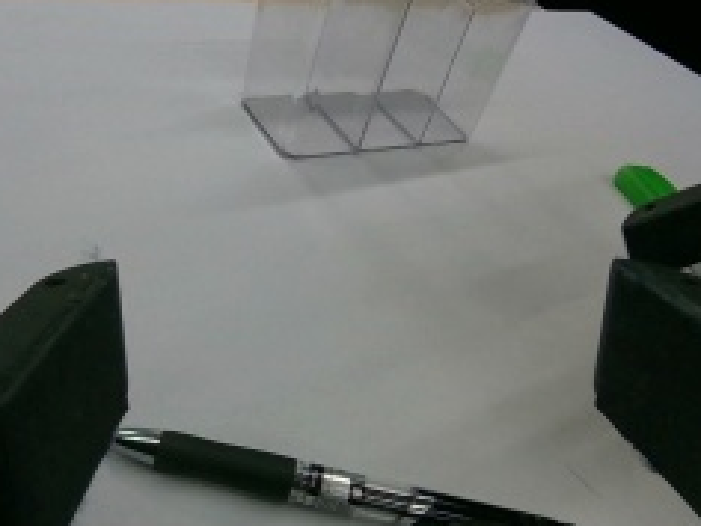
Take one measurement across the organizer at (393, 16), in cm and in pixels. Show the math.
True size ≈ 13.0 cm
Edges: (258, 24), (505, 56)
Size in pixels = √((505 − 258)² + (56 − 24)²) = 249 px
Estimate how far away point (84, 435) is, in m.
0.080
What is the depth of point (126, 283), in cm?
23.0
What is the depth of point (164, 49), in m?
0.376
